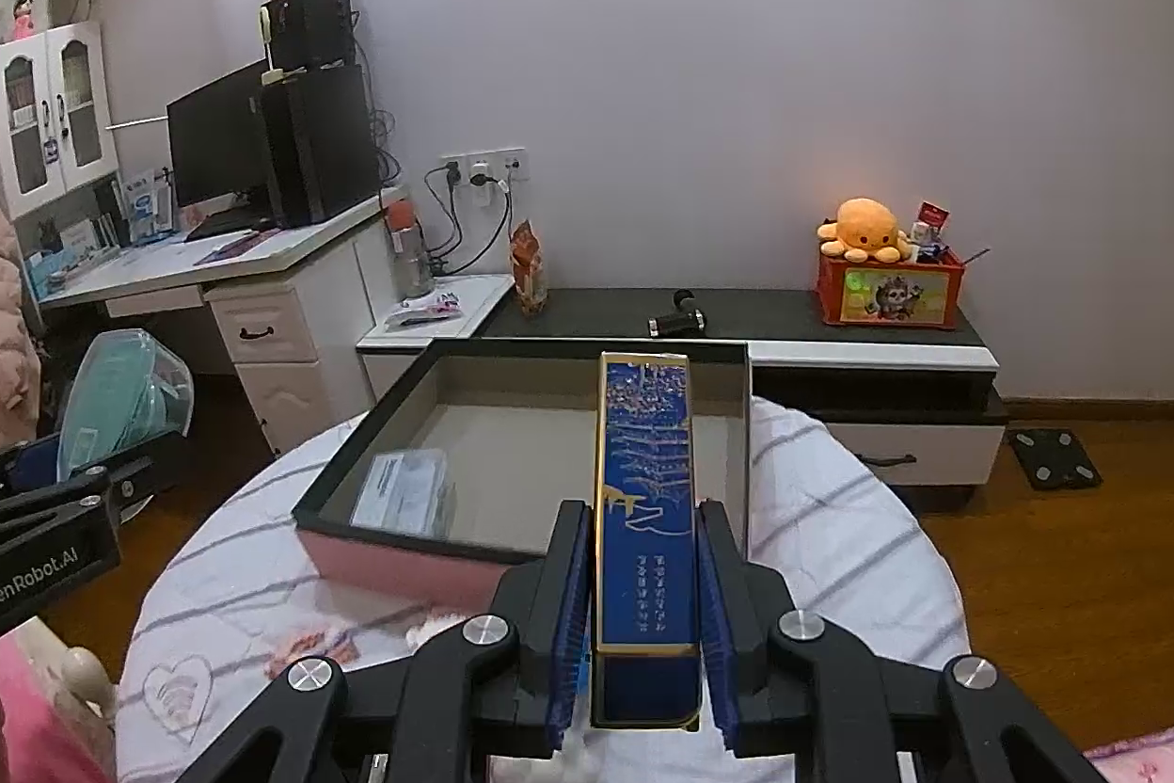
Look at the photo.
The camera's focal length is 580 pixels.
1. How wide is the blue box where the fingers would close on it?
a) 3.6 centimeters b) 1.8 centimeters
b
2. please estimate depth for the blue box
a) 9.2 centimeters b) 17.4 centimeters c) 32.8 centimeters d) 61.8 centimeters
a
